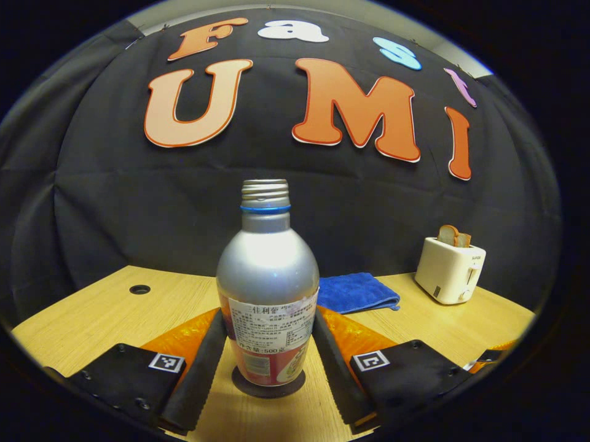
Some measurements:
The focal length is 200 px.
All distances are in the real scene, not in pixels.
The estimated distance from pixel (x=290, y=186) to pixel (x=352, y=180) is 0.149 meters.
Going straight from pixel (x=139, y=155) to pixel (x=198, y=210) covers 0.235 meters.
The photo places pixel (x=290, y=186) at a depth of 0.425 meters.
